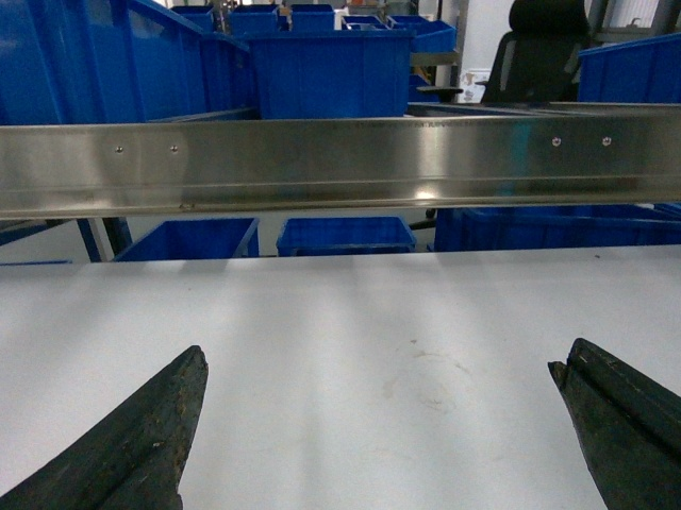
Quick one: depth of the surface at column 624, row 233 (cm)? Around 85.4 centimeters.
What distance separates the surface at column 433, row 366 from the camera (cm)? Close to 38.6 centimeters.
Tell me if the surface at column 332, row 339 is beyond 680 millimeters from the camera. no
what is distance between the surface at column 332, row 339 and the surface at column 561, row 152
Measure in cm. They're about 32.0 centimeters apart.
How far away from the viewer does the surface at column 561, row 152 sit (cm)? The surface at column 561, row 152 sits about 47.0 centimeters away.
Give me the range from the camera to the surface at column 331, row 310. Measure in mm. Roughly 460 millimeters from the viewpoint.
